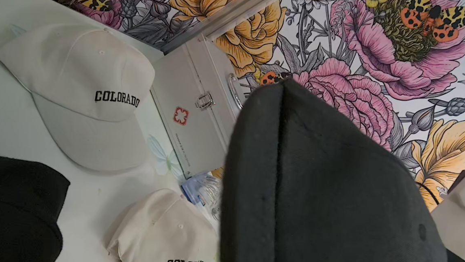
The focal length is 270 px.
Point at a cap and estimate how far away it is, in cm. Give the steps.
Position in the image: (86, 76)
Opposite edges: (45, 123), (142, 54)
Size in the image = sqrt((142 - 45)^2 + (123 - 54)^2) = 119 px
Actual size: about 18.1 cm
Depth = focal length * actual size / size in the image = 270 * 18.1 / 119 = 41.1 cm
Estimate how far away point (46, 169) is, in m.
0.242
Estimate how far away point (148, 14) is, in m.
0.626
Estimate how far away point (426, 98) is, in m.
0.674
